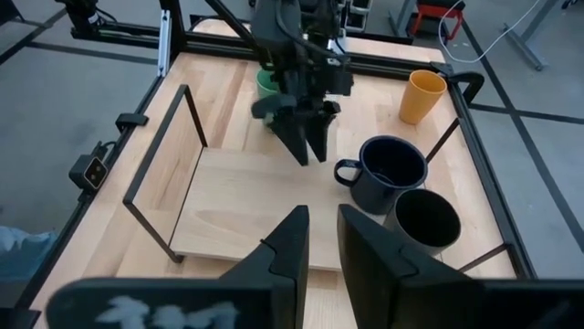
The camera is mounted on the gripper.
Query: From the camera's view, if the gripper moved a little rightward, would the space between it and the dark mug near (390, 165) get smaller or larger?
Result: smaller
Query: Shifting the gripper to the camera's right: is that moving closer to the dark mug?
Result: yes
